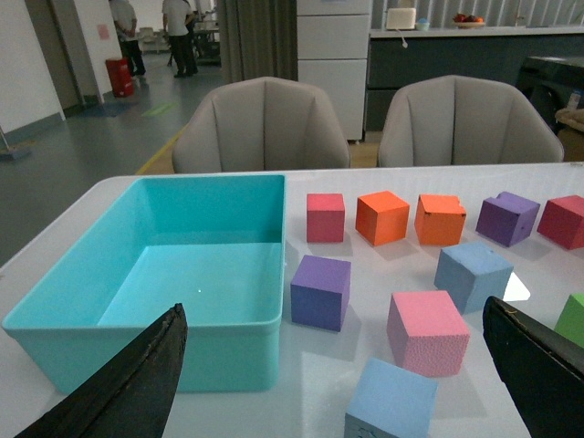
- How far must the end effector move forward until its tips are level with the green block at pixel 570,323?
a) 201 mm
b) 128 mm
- a
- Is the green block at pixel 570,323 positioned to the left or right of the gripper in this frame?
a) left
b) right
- b
